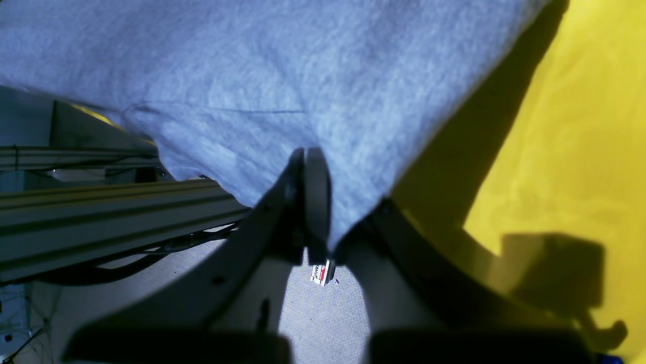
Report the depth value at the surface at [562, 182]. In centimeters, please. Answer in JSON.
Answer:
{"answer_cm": 14.9}
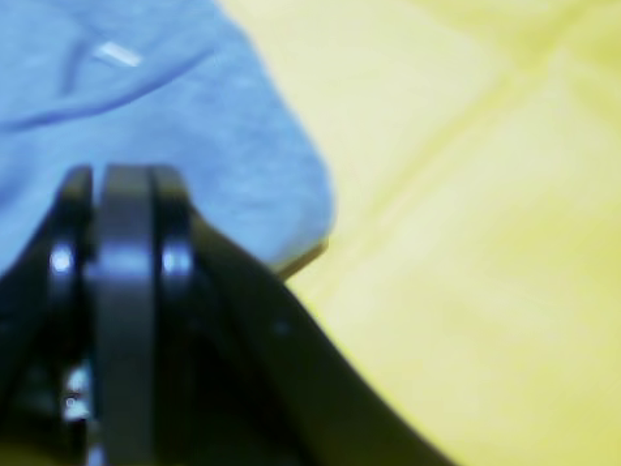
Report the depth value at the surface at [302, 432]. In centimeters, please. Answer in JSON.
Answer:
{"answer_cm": 6.7}
